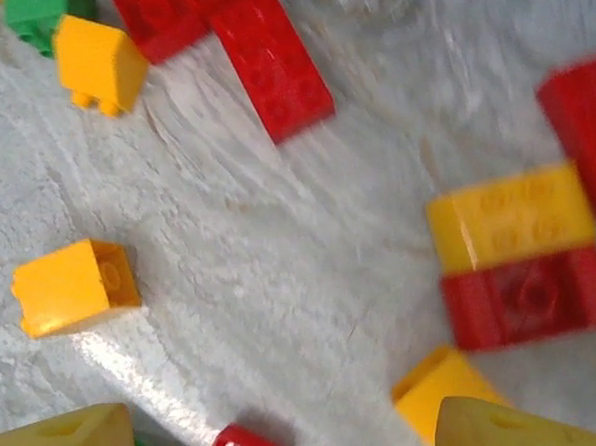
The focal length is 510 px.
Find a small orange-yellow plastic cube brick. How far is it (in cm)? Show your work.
Pixel: (79, 284)
Edge pixels: (22, 309), (129, 265)
Size in pixels = sqrt((129 - 22)^2 + (309 - 265)^2) = 116 px
Real size: about 4.8 cm
Distance from the camera = focal length * real size / size in pixels = 510 * 4.8 / 116 = 21.1 cm
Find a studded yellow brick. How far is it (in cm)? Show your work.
Pixel: (521, 217)
Edge pixels: (434, 238), (587, 200)
Size in pixels = sqrt((587 - 434)^2 + (238 - 200)^2) = 158 px
Real size: about 6.1 cm
Distance from the camera = focal length * real size / size in pixels = 510 * 6.1 / 158 = 19.7 cm
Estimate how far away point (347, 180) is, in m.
0.23
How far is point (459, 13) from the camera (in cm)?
23.0
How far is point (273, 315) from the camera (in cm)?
22.8
